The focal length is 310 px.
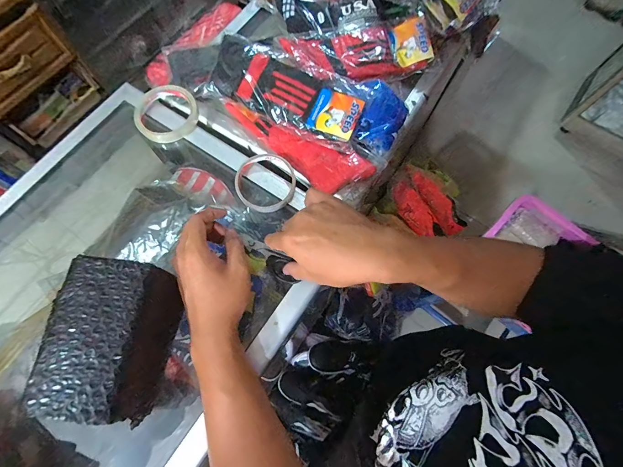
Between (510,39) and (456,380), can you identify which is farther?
(510,39)

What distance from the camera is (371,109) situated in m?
0.463

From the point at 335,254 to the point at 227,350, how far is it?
0.151m

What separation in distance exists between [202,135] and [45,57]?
1225 mm

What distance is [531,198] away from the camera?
0.924m

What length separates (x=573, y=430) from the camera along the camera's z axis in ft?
0.684

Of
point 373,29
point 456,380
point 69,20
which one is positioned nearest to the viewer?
point 456,380

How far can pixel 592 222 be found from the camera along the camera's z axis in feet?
5.381

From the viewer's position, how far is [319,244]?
0.319m

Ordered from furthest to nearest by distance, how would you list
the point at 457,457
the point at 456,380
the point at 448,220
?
1. the point at 448,220
2. the point at 456,380
3. the point at 457,457

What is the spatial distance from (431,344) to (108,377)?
0.868 m

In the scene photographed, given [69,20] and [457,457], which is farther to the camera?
[69,20]

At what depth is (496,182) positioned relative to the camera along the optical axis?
173.0 centimetres

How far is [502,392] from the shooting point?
0.271 metres

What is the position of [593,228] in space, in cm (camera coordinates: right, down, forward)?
(147.9, -2.8, 165.0)

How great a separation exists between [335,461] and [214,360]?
846 millimetres

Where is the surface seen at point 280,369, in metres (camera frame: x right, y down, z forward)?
(-0.104, 0.459, 1.061)

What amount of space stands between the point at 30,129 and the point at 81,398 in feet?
4.901

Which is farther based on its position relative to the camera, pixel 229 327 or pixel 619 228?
pixel 619 228

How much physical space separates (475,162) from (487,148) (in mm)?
87

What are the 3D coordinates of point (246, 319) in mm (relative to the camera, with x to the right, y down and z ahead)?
(-89, 118, 431)

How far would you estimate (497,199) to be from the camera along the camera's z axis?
1.758 metres

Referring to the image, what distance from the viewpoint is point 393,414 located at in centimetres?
38.5
